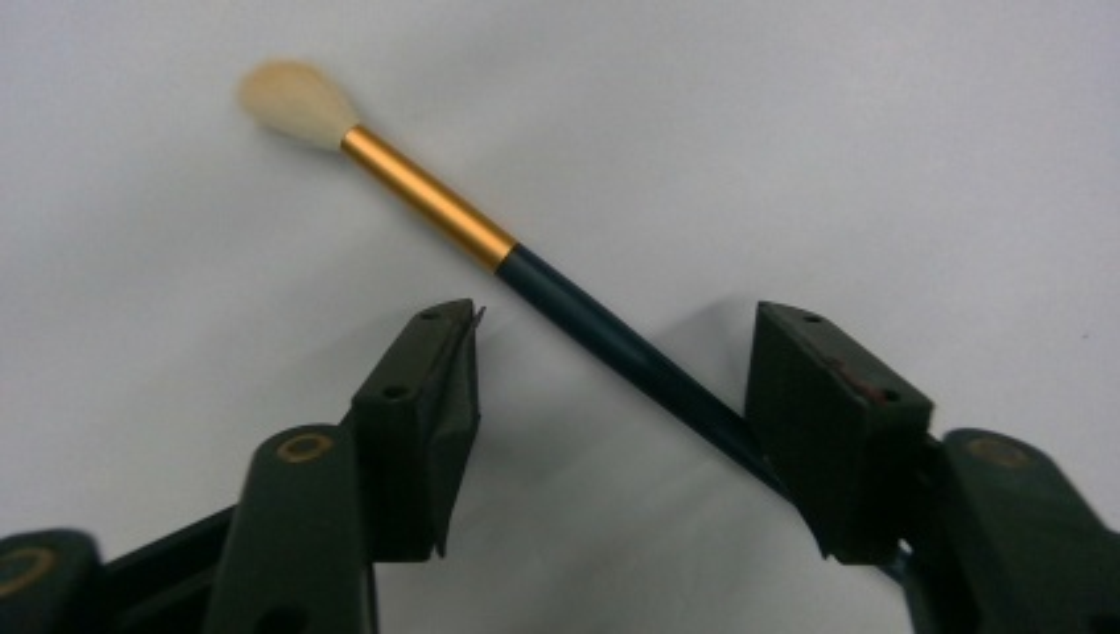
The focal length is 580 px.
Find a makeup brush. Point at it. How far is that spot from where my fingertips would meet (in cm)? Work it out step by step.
Where the fingertips would meet: at (609, 355), depth ≈ 11.4 cm
Makeup brush: at (294, 99), depth ≈ 10.4 cm
Ahead = object depth - fingertip depth = 10.4 - 11.4 = -1.0 cm
Right of the fingertips ≈ -5.8 cm
Down from the fingertips ≈ -4.7 cm
Straight-line distance = √(ahead² + right² + down²) = √((-1.0)² + (-5.8)² + (-4.7)²) = 7.5 cm
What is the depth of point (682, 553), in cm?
10.6
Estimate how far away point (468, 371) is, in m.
0.087
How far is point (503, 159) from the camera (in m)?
0.107
